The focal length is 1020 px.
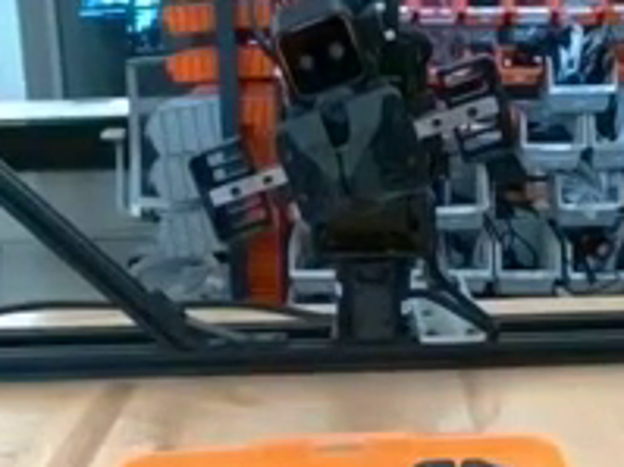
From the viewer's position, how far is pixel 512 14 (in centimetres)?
221.1

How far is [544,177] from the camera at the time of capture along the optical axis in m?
2.258

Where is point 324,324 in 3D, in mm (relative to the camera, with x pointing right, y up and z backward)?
(10, -71, -780)

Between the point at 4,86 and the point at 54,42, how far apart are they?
301mm

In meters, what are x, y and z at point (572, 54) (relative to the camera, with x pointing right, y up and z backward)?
(0.557, 0.378, -2.190)

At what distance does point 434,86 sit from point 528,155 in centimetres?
168.8

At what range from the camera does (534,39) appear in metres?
2.224

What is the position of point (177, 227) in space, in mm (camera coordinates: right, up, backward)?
(-370, 12, -2855)

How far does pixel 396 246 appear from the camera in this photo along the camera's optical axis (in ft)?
2.324

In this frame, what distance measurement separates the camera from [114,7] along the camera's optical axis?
15.229 feet

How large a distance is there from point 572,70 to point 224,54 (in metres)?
0.945

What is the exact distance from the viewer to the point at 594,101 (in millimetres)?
2176

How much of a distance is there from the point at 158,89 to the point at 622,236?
6.854 feet

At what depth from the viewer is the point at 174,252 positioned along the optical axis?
2851mm

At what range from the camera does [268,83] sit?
2.697 m

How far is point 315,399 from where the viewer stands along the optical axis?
681mm

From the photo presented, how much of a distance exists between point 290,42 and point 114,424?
267mm
